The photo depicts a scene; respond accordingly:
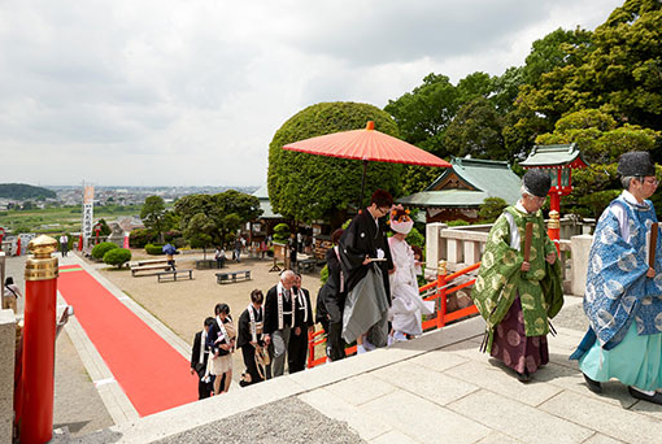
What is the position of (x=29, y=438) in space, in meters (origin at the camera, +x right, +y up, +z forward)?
(-1.99, -1.42, 3.25)

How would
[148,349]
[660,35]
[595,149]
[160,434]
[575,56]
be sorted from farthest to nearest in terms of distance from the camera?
[575,56], [660,35], [595,149], [148,349], [160,434]

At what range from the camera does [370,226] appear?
5.30m

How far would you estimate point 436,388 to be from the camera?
4.10 meters

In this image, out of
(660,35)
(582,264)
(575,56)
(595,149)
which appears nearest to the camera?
(582,264)

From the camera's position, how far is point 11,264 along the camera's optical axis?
85.2ft

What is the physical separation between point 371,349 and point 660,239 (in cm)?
341

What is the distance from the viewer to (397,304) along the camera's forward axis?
6.35m

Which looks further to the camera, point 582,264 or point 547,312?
point 582,264

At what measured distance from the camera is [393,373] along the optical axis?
452 centimetres

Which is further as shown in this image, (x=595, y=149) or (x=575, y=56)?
(x=575, y=56)

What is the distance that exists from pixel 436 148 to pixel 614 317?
31.9 meters

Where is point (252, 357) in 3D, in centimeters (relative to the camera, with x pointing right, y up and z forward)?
(-113, -198, 679)

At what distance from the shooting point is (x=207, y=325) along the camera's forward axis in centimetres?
704

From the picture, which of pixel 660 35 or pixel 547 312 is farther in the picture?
pixel 660 35

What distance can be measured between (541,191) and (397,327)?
328cm

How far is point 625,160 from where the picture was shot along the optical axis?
12.0 ft

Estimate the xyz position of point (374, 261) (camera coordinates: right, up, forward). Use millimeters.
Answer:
(555, -469, 5331)

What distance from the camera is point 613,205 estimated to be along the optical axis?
3720 millimetres

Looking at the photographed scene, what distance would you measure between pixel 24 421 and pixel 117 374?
792 centimetres

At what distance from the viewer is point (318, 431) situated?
3.40 m

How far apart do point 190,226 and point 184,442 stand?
72.8 feet

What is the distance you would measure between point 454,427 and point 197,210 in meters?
23.9
